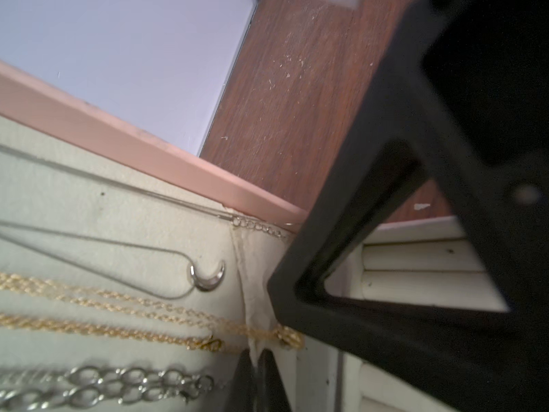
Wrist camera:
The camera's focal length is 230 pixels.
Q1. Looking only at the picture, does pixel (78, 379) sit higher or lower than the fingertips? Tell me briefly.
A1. Pixel (78, 379) is lower in the picture.

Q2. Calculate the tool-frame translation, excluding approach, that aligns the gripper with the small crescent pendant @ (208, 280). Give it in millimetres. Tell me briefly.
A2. It's 18 millimetres left and 24 millimetres up.

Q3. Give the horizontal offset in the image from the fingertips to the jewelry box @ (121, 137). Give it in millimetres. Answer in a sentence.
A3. Relative to the jaws, the side-to-side position of the jewelry box @ (121, 137) is 44 millimetres left.

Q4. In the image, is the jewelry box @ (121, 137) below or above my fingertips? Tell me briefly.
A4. In the image, the jewelry box @ (121, 137) is above the fingertips.

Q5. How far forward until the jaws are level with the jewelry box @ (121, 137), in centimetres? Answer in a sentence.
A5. The forward offset of the jewelry box @ (121, 137) from the gripper's fingertips along the approach axis is 1.8 centimetres.

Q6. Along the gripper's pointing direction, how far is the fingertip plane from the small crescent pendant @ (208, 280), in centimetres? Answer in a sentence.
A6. Depth-wise, along the approach, the small crescent pendant @ (208, 280) lies in front of the fingers by 1.3 centimetres.

